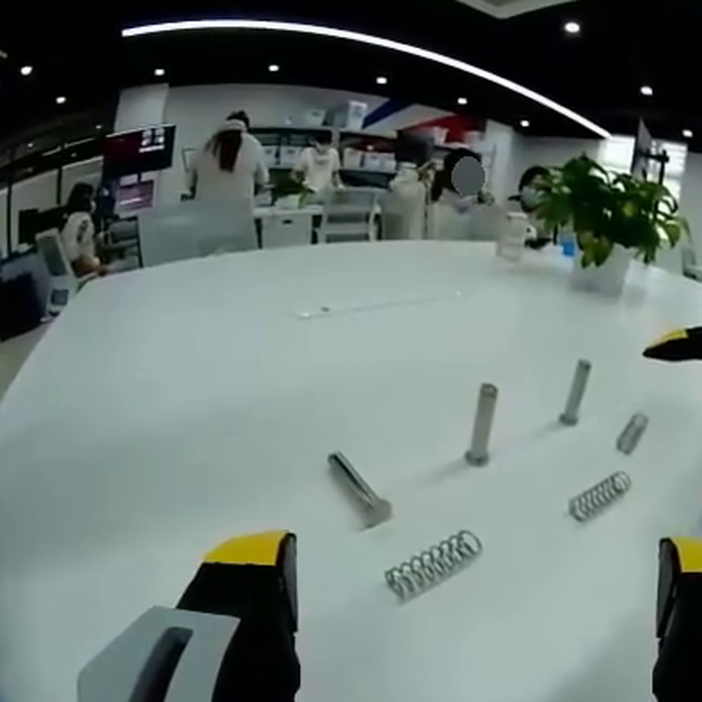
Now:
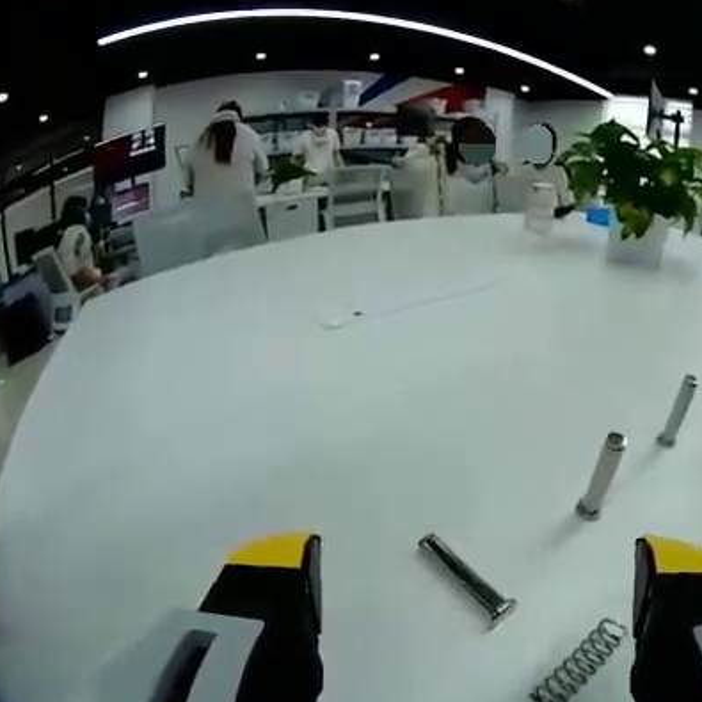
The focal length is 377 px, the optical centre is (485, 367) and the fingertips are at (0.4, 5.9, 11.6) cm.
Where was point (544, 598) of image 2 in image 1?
[419, 512]
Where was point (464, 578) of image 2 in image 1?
[355, 484]
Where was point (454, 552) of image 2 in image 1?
[352, 466]
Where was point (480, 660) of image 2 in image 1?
[354, 550]
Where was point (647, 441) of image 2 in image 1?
[550, 419]
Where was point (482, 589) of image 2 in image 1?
[367, 493]
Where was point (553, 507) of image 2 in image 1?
[449, 455]
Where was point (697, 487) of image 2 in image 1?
[590, 458]
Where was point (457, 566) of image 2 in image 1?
[353, 476]
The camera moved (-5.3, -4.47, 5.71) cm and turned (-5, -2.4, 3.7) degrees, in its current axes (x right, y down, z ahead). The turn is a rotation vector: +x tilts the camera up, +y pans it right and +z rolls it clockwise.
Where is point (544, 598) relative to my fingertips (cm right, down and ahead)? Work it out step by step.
Same point in image 1: (419, 512)
Lens distortion: too large to triangulate
Estimated depth ≈ 16.0 cm
Right of the camera ≈ 2.9 cm
Down from the camera ≈ 11.4 cm
From the fingertips = (right, down, depth) - fingertips = (2.9, 11.4, 16.0) - (0.4, 5.9, 11.6) = (2.5, 5.5, 4.4) cm
Between the fingers? no
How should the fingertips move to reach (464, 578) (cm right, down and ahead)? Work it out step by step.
Same point in image 1: (355, 484)
Lens distortion: too large to triangulate
Estimated depth ≈ 15.9 cm
Right of the camera ≈ -1.0 cm
Down from the camera ≈ 10.0 cm
From the fingertips = (right, down, depth) - fingertips = (-1.0, 10.0, 15.9) - (0.4, 5.9, 11.6) = (-1.4, 4.1, 4.3) cm
Between the fingers? no
